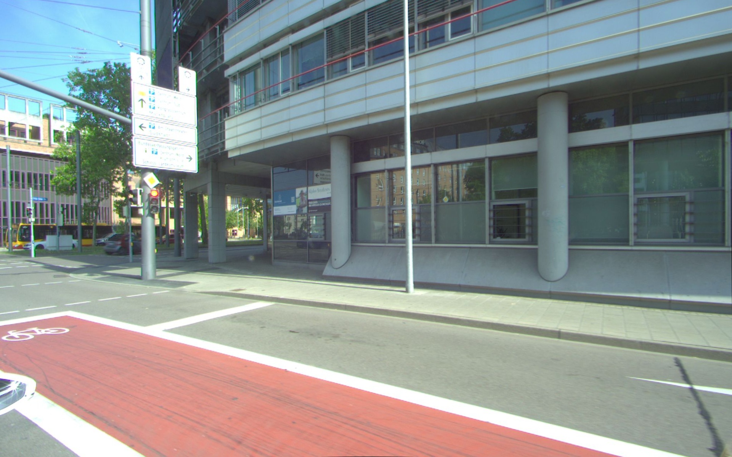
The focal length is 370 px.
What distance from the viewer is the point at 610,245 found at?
26.9ft

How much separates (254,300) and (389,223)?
447 centimetres

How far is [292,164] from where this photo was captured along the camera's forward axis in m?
15.5

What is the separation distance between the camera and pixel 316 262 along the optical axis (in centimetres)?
1452

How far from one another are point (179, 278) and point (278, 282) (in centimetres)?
468

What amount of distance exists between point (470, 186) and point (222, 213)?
39.8 ft

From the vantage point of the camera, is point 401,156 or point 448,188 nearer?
point 401,156

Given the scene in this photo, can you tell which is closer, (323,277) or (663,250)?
(663,250)

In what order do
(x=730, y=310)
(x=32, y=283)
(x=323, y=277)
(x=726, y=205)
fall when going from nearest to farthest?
(x=730, y=310), (x=726, y=205), (x=323, y=277), (x=32, y=283)

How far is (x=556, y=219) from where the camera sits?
8.02 meters

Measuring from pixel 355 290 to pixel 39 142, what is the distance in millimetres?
65743

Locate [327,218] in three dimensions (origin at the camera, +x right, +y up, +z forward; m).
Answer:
(-1.48, 0.63, 14.09)

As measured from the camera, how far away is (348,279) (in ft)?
36.5

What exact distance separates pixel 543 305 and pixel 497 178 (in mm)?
3656

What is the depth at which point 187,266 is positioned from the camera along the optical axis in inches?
683

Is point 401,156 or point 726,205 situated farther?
point 401,156

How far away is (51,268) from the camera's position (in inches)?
728

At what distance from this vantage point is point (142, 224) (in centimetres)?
5212

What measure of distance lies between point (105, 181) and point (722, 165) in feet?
173

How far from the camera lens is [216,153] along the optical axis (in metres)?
17.3

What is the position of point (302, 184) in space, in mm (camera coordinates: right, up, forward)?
(-2602, 1977, 15147)

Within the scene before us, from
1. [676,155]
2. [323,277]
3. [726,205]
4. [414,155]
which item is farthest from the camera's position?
[323,277]

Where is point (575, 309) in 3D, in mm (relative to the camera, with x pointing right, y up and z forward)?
(3914, -1330, 6995)
